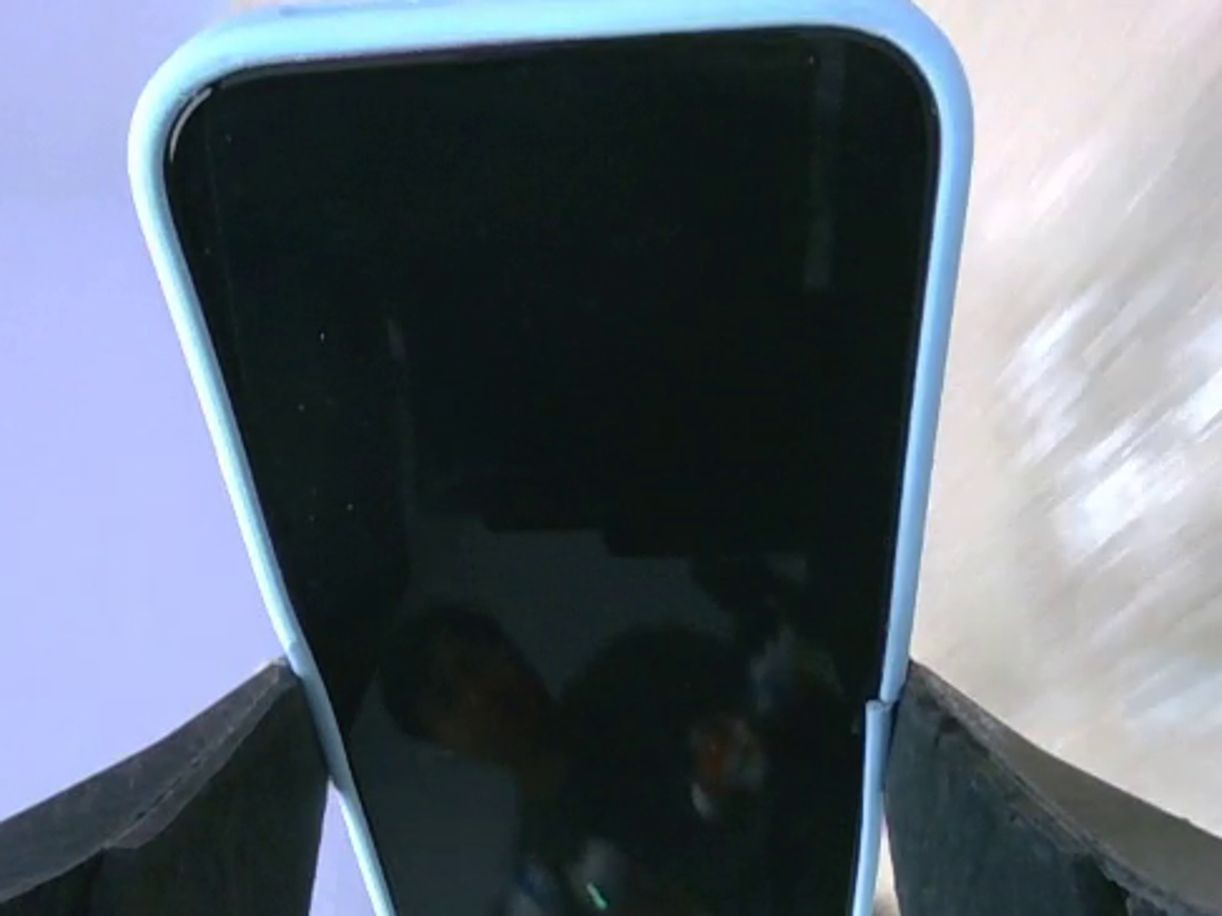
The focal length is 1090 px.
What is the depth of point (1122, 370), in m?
0.176
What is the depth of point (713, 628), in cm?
12.5
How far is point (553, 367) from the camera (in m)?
0.106
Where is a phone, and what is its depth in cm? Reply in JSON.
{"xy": [550, 217], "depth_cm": 9.8}
